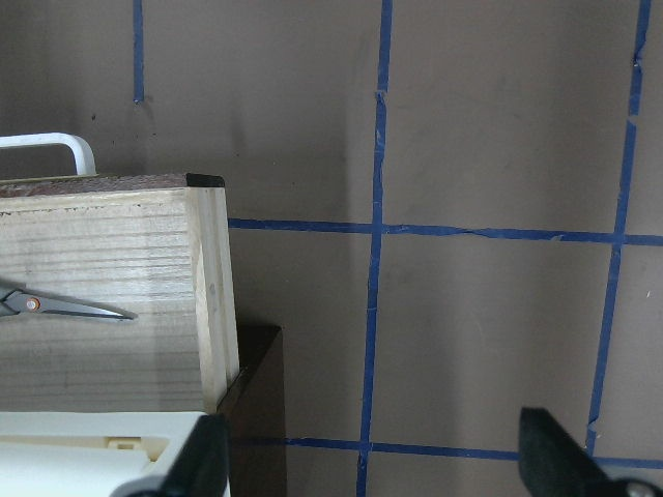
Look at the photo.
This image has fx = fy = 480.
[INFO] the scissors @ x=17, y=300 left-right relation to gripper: Left.
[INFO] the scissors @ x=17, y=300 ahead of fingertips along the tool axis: 0.233m.
